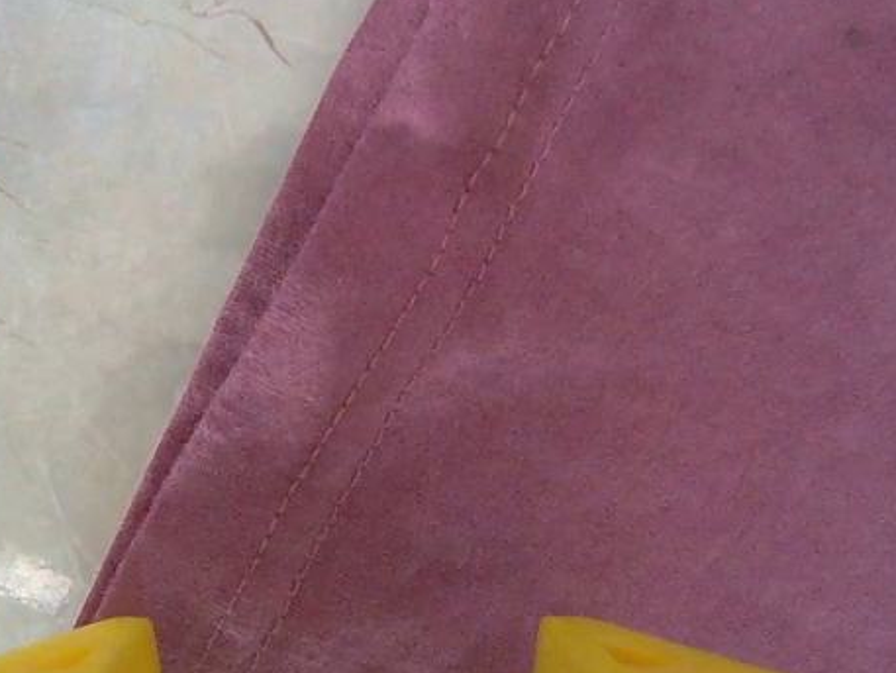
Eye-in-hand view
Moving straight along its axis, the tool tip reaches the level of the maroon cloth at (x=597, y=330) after 2.4 centimeters.
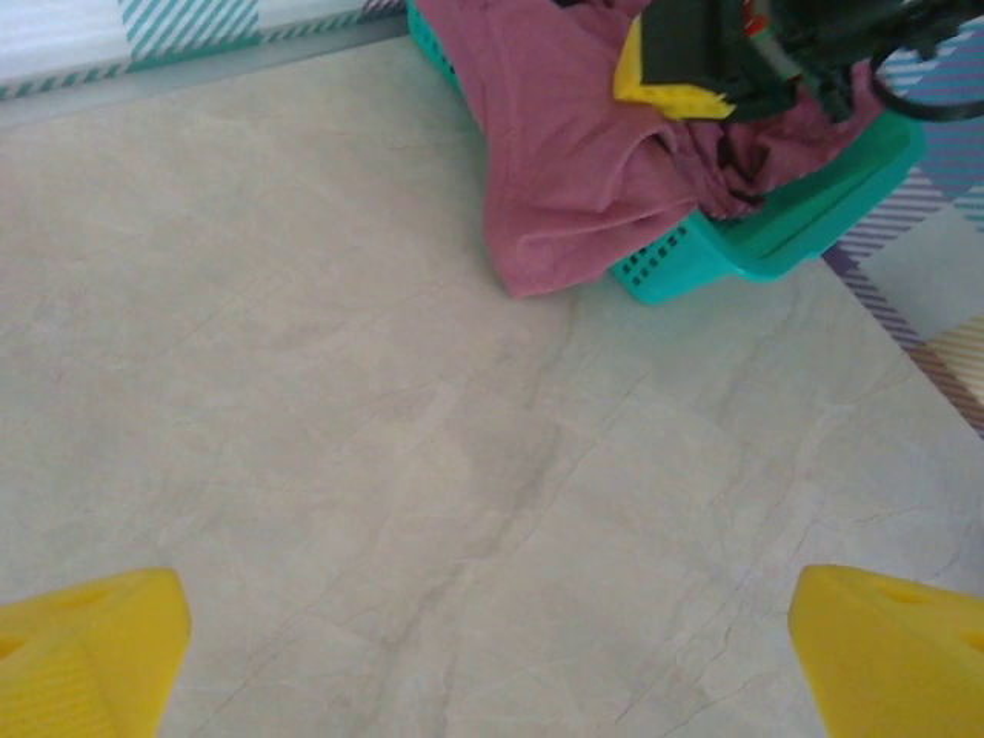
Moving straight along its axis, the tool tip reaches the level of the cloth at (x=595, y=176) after 26.1 centimeters.
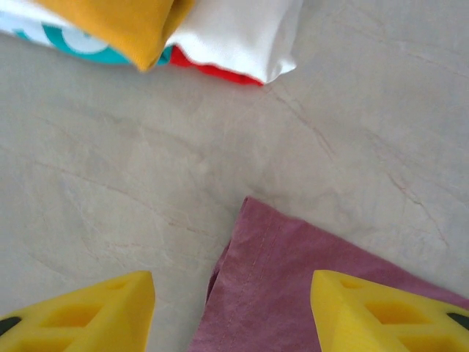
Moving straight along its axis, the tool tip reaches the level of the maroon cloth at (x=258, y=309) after 3.8 centimeters.
